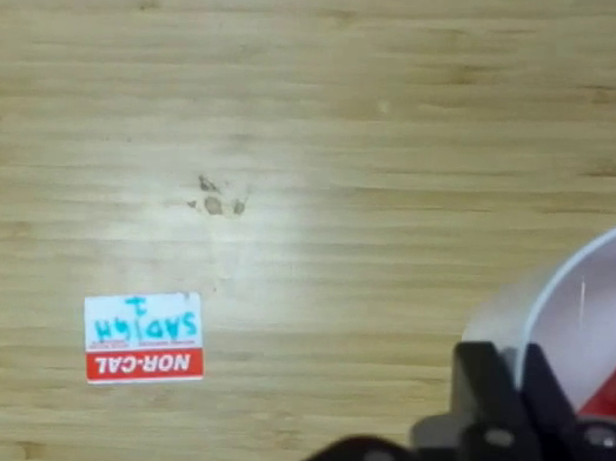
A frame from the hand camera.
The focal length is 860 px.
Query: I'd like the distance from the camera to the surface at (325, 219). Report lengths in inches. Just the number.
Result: 15.0
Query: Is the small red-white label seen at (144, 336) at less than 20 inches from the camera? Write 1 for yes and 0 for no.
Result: 1
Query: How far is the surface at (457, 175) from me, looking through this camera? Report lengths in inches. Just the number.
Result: 14.9
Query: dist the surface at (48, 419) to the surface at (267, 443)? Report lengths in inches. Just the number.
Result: 3.8
